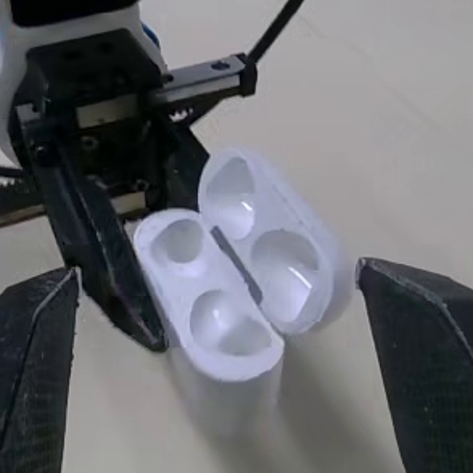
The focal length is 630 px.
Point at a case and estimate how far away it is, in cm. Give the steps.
Position in the image: (240, 277)
Endpoints: (169, 349), (314, 214)
Apparent size = √((314 − 169)² + (349 − 214)²) = 198 px
True size ≈ 4.0 cm
Distance = focal length × true size / apparent size = 630 × 4.0 / 198 = 12.7 cm
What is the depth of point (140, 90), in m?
0.193
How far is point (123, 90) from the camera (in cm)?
19.1
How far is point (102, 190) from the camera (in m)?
0.171
